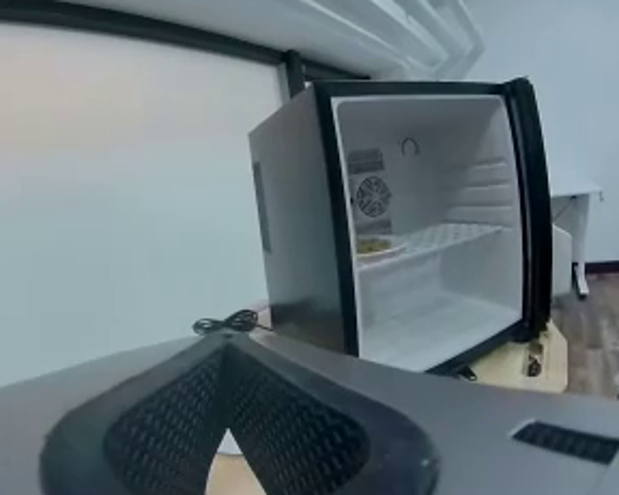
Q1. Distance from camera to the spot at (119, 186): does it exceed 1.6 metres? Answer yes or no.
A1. No

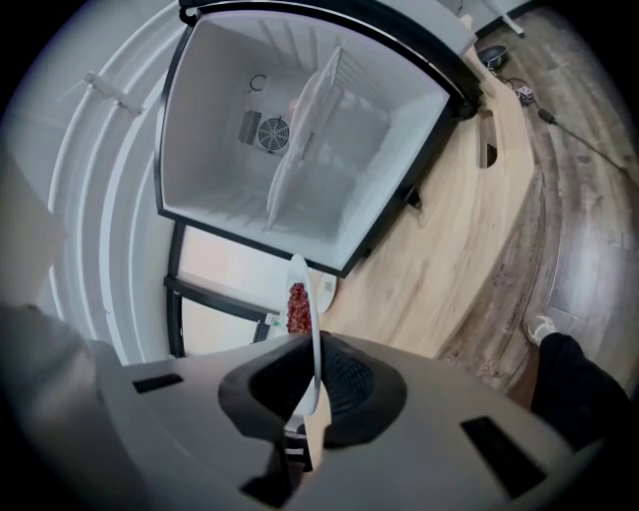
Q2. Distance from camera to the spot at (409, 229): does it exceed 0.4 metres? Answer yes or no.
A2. No

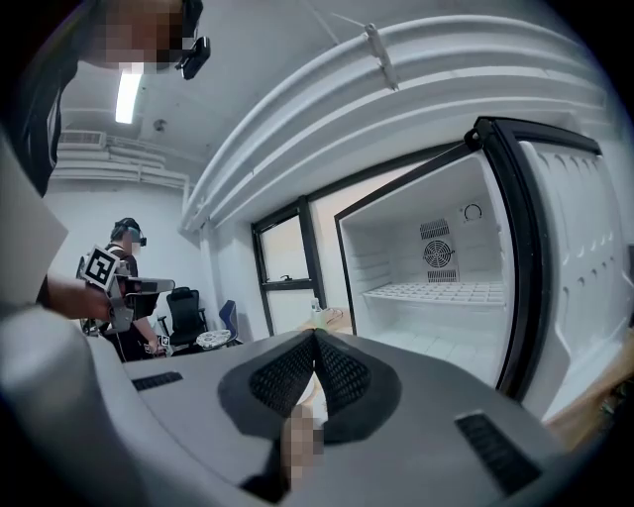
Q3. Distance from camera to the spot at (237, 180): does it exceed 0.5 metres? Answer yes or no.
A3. Yes

